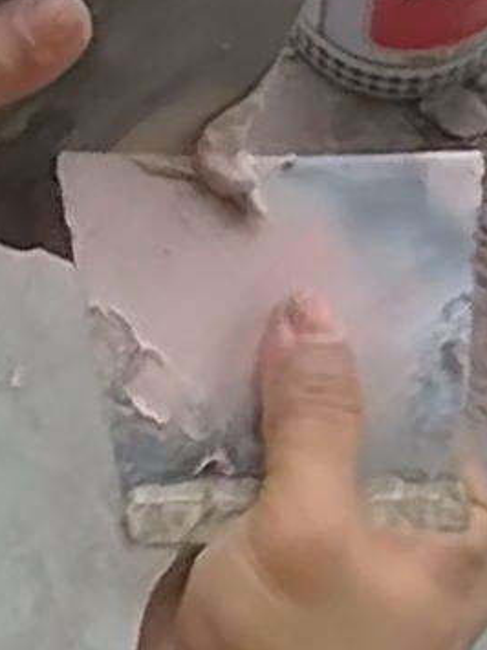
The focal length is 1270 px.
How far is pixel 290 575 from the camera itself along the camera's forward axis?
29.0 centimetres

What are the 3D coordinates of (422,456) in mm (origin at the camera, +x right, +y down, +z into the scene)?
(44, 32, 325)

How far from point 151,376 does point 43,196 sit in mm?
57

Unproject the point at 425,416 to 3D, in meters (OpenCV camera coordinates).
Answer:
(0.045, 0.022, 0.327)

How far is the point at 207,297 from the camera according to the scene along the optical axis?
0.327m

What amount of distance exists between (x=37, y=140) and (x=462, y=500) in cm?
13.9

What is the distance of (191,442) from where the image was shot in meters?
0.320

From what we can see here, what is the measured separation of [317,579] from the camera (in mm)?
290

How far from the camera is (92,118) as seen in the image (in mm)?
323

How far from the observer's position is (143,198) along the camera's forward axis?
328mm

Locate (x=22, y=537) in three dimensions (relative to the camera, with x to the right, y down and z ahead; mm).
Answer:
(-136, 129, 800)

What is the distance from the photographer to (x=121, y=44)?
31.2 cm

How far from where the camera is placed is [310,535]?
11.43 inches

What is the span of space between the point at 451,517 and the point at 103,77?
0.138 meters

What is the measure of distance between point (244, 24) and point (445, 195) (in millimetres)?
72

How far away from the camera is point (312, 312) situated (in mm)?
320

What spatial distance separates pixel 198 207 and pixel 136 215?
1.7 cm
